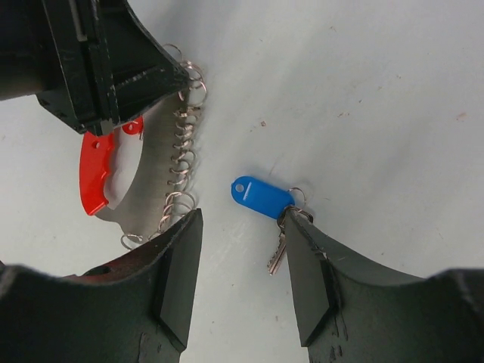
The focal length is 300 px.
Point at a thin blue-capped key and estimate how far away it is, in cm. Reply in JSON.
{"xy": [265, 198], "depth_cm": 21.6}
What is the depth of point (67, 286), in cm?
4.1
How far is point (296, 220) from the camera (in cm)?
12.7
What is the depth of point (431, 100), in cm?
19.8
